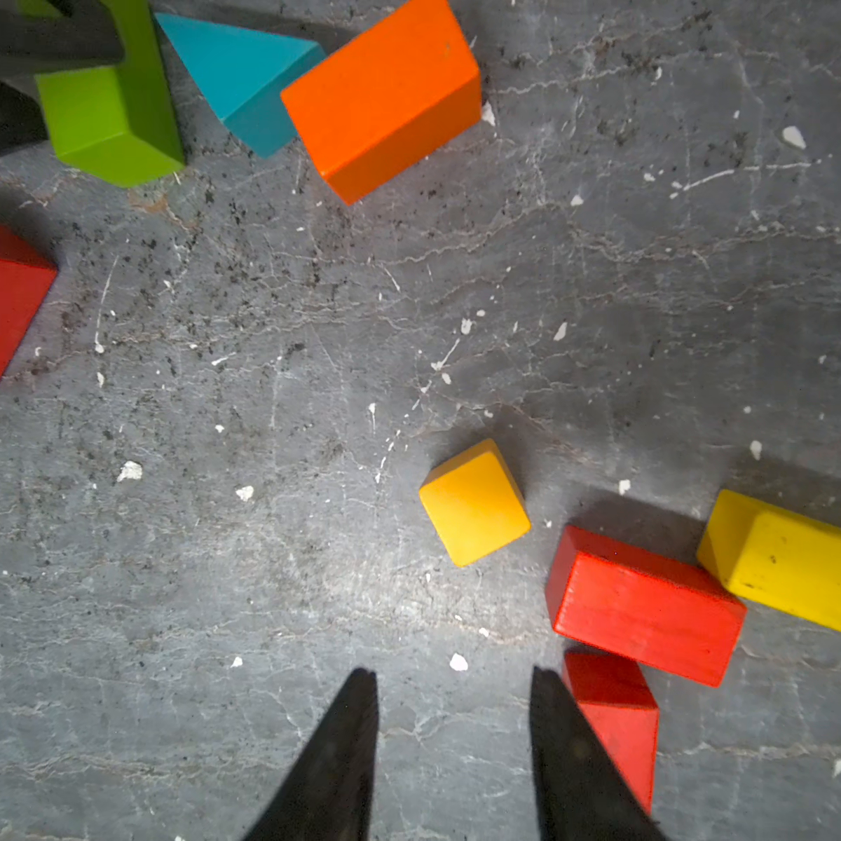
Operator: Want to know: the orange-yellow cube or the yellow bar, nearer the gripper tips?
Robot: orange-yellow cube
